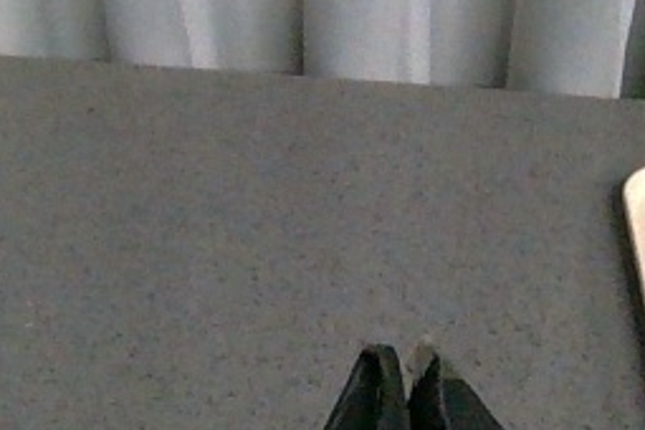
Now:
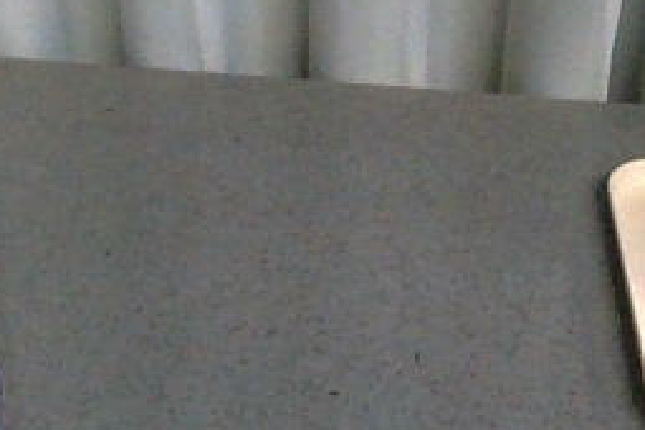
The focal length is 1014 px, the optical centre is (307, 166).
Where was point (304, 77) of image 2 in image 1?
[299, 70]
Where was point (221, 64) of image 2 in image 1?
[209, 56]
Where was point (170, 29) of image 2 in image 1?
[155, 20]
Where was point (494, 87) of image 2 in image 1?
[500, 76]
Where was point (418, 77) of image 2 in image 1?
[419, 66]
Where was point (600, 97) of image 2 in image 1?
[614, 89]
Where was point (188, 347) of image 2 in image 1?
[171, 379]
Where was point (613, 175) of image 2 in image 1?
[629, 181]
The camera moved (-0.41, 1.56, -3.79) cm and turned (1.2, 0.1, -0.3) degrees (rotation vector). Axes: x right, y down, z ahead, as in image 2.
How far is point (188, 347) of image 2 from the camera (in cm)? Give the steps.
In image 1: (171, 379)
Lens distortion: small
With the camera's turn undone = (171, 379) rotated by (-1.2, -0.1, 0.3) degrees = (167, 401)
Shift in y = 401 − 347 = 54 px
Pixels from centre = 401 − 166 = 235 px
Depth = (focal length × move down − pixels from centre × move ahead) / shift = (1014 × 1.56 − 235 × (-3.79)) / 54 = (1581.84 − (-890.65)) / 54 = 2472.49 / 54 = 45.8 cm
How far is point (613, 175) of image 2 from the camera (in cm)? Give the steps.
In image 1: (629, 181)
Lens distortion: small
With the camera's turn undone = (629, 181) rotated by (-1.2, -0.1, 0.3) degrees = (627, 204)
Shift in y = 204 − 175 = 29 px
Pixels from centre = 204 − 166 = 38 px
Depth = (focal length × move down − pixels from centre × move ahead) / shift = (1014 × 1.56 − 38 × (-3.79)) / 29 = (1581.84 − (-144.02)) / 29 = 1725.86 / 29 = 59.5 cm
